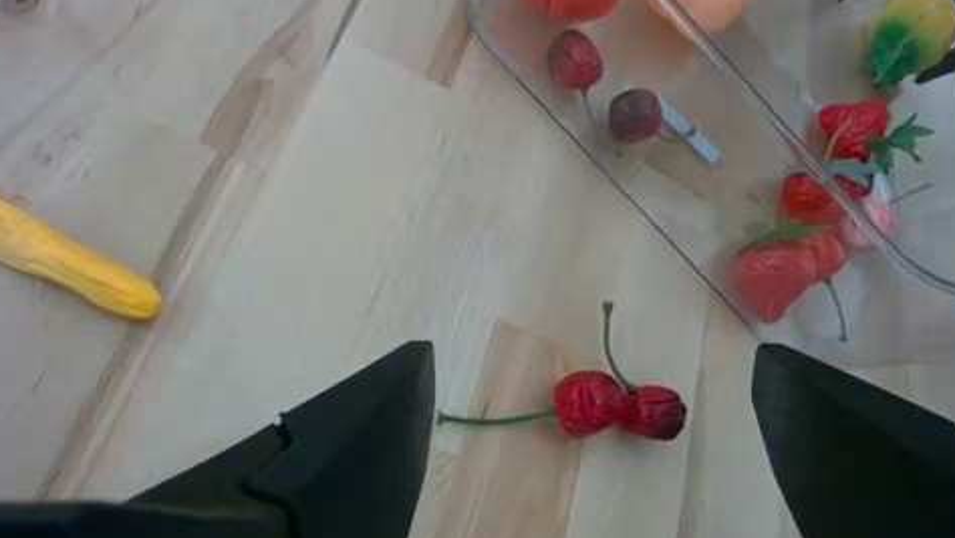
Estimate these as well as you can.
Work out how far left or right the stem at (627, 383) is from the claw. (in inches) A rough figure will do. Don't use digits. Right by one inch
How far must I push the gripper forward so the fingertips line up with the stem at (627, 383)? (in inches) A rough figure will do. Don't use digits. Five inches
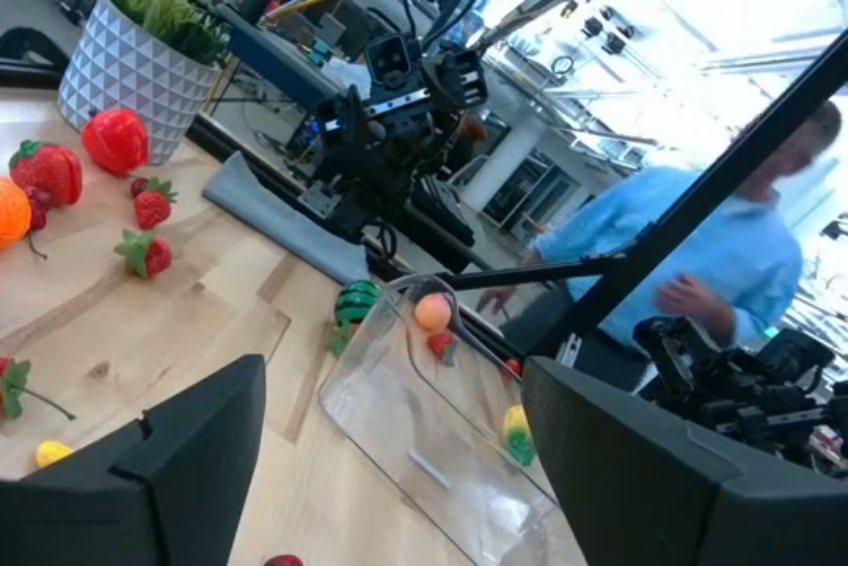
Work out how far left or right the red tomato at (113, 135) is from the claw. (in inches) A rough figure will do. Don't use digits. Left by eight inches
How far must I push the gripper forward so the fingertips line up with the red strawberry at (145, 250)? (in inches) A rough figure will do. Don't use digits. Nine inches
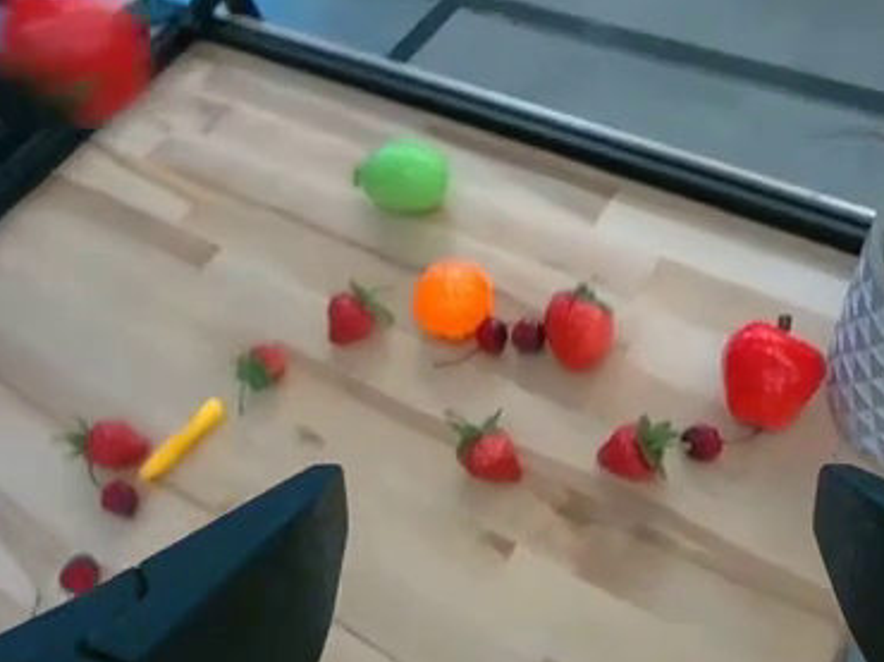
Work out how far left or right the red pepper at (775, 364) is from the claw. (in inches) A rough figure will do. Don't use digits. Right by five inches
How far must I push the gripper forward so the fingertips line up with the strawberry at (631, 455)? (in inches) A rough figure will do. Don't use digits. Twelve inches
